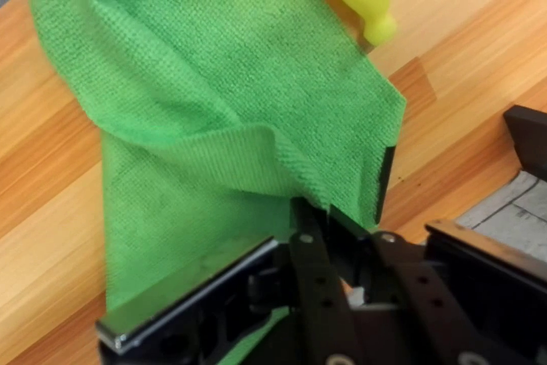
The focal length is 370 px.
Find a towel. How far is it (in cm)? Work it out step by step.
Location: (239, 102)
Edge pixels: (101, 146), (380, 74)
Size in pixels = sqrt((380 - 101)**2 + (146 - 74)**2) = 288 px
Actual size ~ 14.5 cm
Depth = focal length * actual size / size in pixels = 370 * 14.5 / 288 = 18.6 cm
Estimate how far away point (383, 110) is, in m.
0.198
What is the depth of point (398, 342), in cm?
8.6
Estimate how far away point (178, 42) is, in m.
0.169
